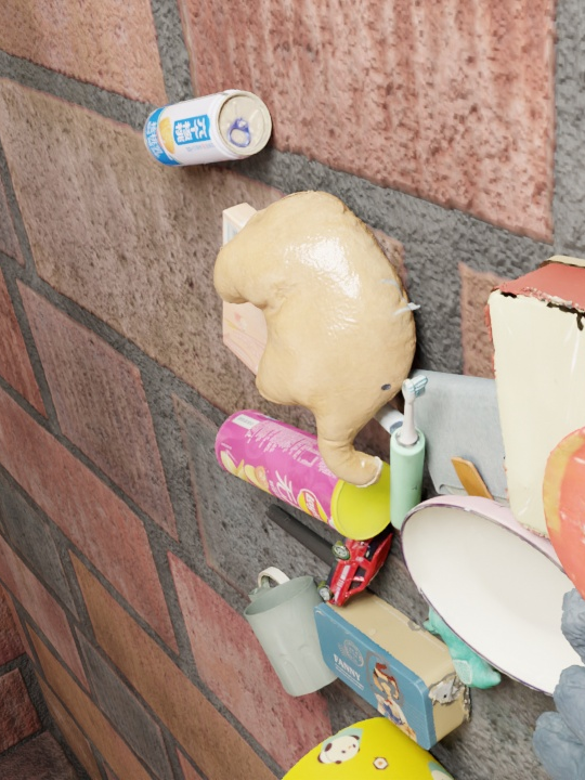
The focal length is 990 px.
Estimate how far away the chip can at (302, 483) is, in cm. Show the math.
Edges: (215, 439), (389, 510)
Real span across the view ≈ 17.5 cm
Span in the image = √((389 − 215)² + (510 − 439)²) = 188 px
Distance from the camera = focal length × real span ÷ span in the image = 990 × 17.5 ÷ 188 = 92.2 cm
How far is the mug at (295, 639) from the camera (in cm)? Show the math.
Edges: (264, 569), (329, 684)
Real span across the view ≈ 14.7 cm
Span in the image = √((329 − 264)² + (684 − 569)²) = 132 px
Distance from the camera = focal length × real span ÷ span in the image = 990 × 14.7 ÷ 132 = 110.2 cm
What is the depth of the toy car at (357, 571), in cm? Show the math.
Edges: (389, 526), (334, 606)
Real span across the view ≈ 9.0 cm
Span in the image = √((389 − 334)² + (606 − 526)²) = 97 px
Distance from the camera = focal length × real span ÷ span in the image = 990 × 9.0 ÷ 97 = 91.9 cm
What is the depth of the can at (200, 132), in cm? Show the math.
Edges: (145, 145), (270, 116)
Real span across the view ≈ 10.7 cm
Span in the image = √((270 − 145)² + (145 − 116)²) = 128 px
Distance from the camera = focal length × real span ÷ span in the image = 990 × 10.7 ÷ 128 = 82.8 cm
